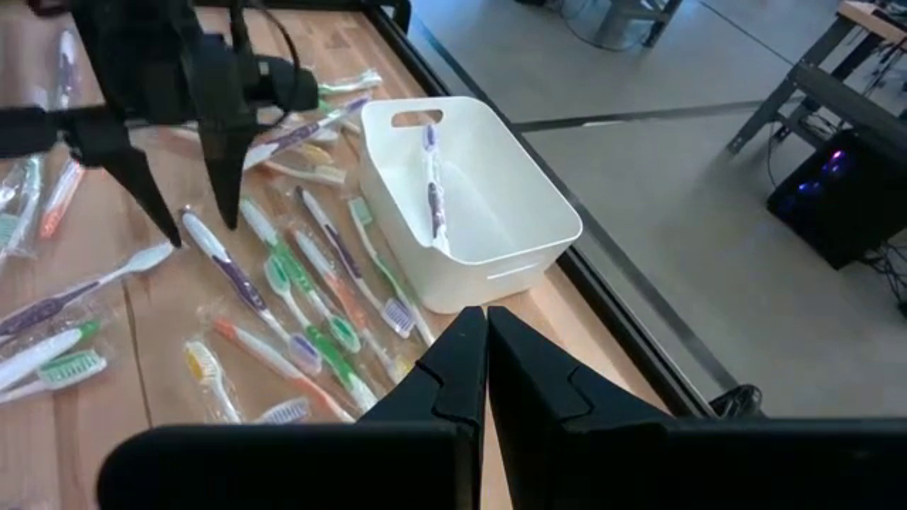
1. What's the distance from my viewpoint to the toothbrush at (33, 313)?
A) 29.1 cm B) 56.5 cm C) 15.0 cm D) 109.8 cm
A
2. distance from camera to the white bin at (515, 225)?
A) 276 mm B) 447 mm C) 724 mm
B
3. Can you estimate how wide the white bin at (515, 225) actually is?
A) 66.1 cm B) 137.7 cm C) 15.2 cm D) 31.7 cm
C
